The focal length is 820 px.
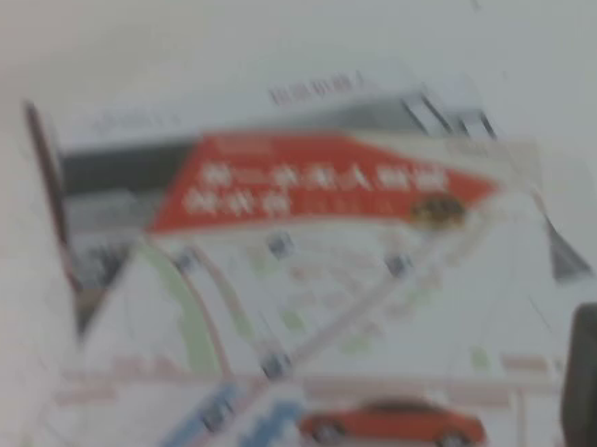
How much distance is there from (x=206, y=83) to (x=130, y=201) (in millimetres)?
135

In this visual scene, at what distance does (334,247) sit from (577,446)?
0.781 feet

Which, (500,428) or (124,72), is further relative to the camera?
(124,72)

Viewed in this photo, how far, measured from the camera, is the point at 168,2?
0.663m

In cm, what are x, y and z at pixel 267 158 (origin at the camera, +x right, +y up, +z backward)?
(-1.5, 3.2, -41.0)

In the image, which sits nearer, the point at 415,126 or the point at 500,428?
the point at 500,428

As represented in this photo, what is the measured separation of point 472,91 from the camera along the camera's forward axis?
487 mm

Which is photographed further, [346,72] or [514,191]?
[346,72]

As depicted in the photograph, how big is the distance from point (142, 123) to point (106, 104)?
41 millimetres

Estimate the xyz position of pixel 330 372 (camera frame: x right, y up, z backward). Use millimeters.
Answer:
(11, -52, -289)

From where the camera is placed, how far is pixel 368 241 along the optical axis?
34.9cm

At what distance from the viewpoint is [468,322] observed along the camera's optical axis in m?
0.306

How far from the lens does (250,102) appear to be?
50.3cm

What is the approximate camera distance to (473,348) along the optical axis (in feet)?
0.967

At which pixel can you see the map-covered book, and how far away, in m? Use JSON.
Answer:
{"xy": [326, 326], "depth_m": 0.308}

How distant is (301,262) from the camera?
1.119 ft

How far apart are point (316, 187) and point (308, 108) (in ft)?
0.386

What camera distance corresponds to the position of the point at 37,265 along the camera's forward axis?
0.385 m
